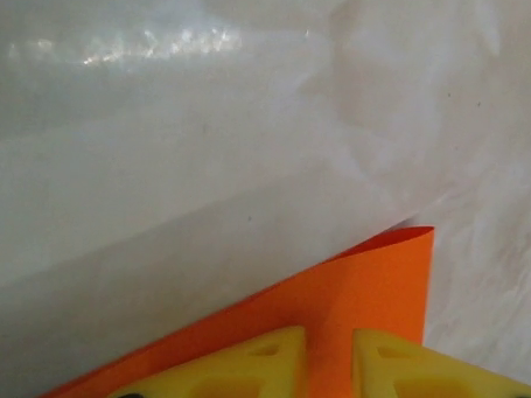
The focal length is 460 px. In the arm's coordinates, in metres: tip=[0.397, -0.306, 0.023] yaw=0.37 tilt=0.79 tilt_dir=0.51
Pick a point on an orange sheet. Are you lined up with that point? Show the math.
Orange sheet: pixel (371, 286)
Where the gripper would land if lowered straight down: (317, 342)
Error right in the picture ~ 0.016 m
Error up in the picture ~ 0.007 m
Picture right, in the arm's axes = (cos(yaw), sin(yaw)) = (cos(0.37), sin(0.37)) = (0.932, 0.362)
Picture up, in the arm's axes = (-sin(yaw), cos(yaw)) = (-0.362, 0.932)
Move = error right * picture right + error up * picture up = 0.016 * (0.932, 0.362) + 0.007 * (-0.362, 0.932) = (0.012, 0.012) m
Target = tip + move = (0.397, -0.306) + (0.012, 0.012) = (0.409, -0.294) m
Length of the move = sqrt(0.012**2 + 0.012**2) = 0.017 m
Lined up (within 0.02 m)? 0.017 < 0.02, so yes
